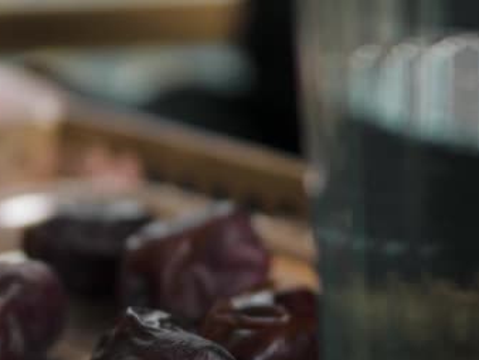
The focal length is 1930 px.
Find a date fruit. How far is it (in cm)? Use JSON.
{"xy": [193, 262], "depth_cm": 43.6}
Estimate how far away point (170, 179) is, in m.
0.541
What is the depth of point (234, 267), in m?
0.441
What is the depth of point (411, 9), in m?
0.363
